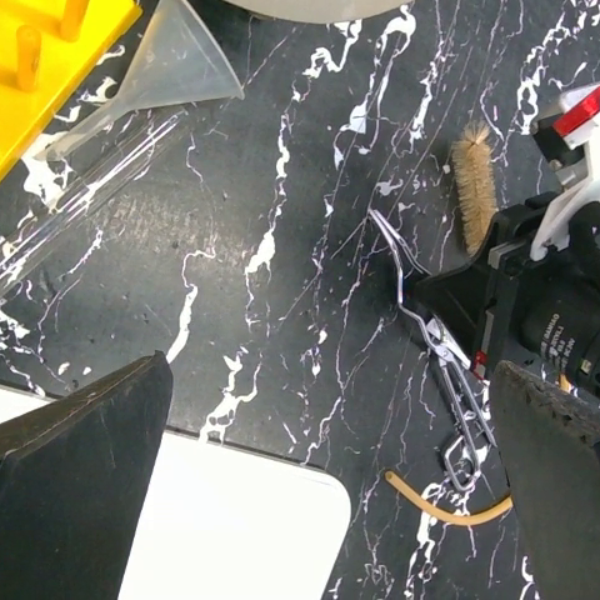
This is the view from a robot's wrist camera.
Query: How far does the brush at (470, 153) sit to either side of the jaws? Report lengths in cm. Answer in JSON. Positive means right.
Result: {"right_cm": 9.6}
Query: By how much should the gripper move forward to bring its tips level with the brush at (470, 153)? Report lengths in cm. Answer in JSON.
Result: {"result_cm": 23.7}
